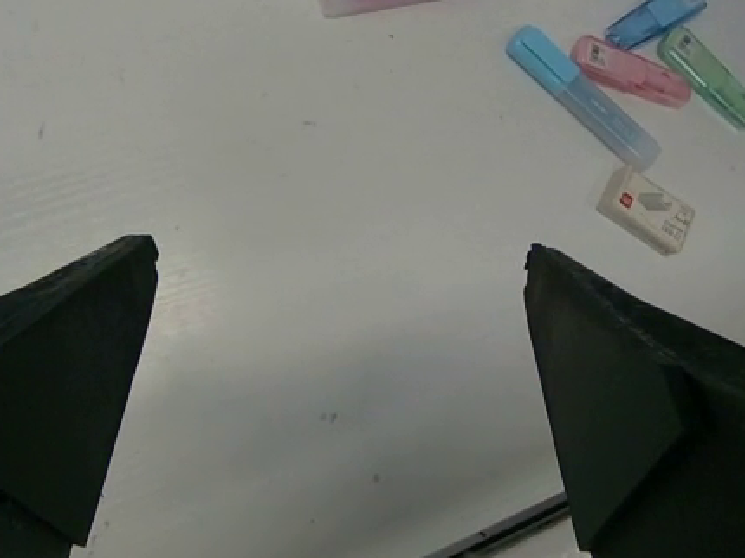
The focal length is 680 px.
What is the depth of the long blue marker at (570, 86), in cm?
43.2
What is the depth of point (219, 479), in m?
0.335
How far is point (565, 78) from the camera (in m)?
0.419
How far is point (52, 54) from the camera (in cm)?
36.6
